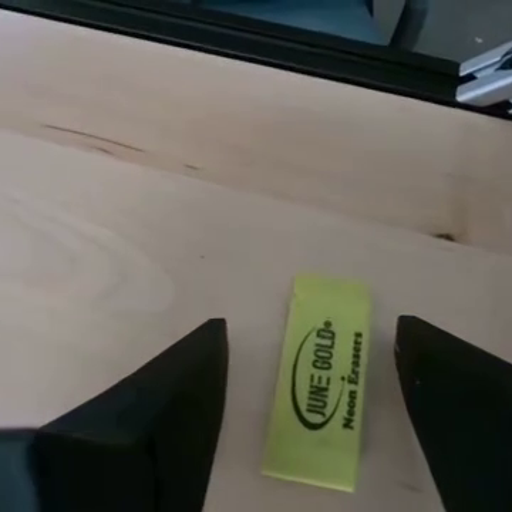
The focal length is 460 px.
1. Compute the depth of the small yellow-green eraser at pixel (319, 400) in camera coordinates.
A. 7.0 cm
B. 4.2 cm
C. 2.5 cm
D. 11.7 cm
D
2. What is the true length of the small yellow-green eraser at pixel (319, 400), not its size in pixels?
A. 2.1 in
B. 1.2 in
A
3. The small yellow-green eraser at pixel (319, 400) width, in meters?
0.022 m
